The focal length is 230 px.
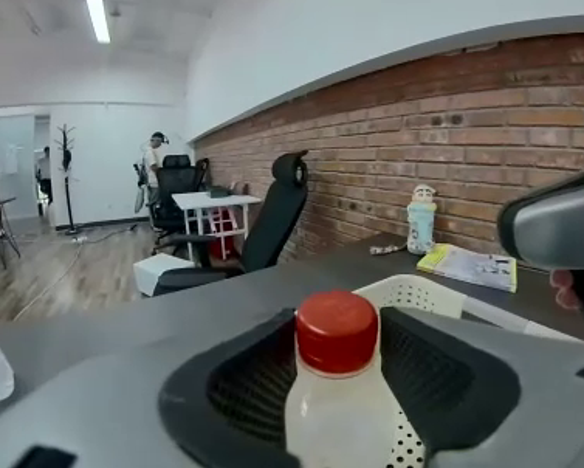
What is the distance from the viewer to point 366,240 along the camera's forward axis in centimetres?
83.8

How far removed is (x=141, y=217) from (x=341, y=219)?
4275 millimetres

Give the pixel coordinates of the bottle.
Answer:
(335, 423)

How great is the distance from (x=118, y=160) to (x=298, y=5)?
4.18m

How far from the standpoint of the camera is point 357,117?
36.74 inches

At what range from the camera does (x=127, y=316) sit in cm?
43.8

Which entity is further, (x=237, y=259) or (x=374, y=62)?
(x=237, y=259)

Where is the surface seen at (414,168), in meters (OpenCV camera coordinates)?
(0.447, -0.237, 0.756)

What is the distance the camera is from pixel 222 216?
247.9 cm

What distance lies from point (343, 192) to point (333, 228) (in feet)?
0.66

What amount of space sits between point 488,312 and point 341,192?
3.155ft

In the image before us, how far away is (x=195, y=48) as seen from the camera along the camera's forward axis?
124.07 inches

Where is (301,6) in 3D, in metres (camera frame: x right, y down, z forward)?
(-0.001, -1.189, 0.899)

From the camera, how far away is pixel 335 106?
1.03m

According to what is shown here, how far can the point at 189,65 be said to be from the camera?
11.717 feet

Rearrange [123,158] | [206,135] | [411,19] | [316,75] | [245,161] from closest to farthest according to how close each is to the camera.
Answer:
[411,19]
[316,75]
[245,161]
[206,135]
[123,158]

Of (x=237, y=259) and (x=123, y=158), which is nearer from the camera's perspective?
(x=237, y=259)

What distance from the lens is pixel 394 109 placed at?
0.77m
